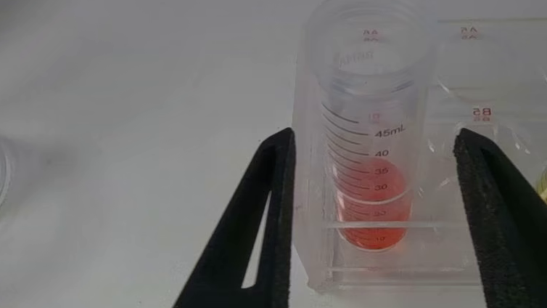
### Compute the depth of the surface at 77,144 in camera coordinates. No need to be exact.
11 in

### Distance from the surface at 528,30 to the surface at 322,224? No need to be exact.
7 in

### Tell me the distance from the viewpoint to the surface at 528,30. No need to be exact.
10 in

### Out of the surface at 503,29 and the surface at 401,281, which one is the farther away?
the surface at 503,29

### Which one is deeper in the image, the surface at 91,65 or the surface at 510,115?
the surface at 91,65

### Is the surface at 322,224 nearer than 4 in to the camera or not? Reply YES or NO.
NO

